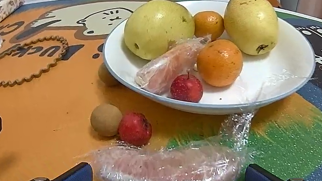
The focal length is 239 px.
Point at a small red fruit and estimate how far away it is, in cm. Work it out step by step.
Location: (186, 88)
Edge pixels: (170, 85), (202, 90)
Span in the image = √((202 - 170)² + (90 - 85)²) = 32 px
Actual span ≈ 2.6 cm
Distance = focal length × actual span / span in the image = 239 × 2.6 / 32 = 19.4 cm
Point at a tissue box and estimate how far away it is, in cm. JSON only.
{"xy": [8, 1], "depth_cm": 49.6}
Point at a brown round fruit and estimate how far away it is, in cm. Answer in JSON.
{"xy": [105, 119], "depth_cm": 17.9}
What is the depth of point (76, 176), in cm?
11.3
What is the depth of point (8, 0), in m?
0.498
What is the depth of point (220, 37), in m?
0.270
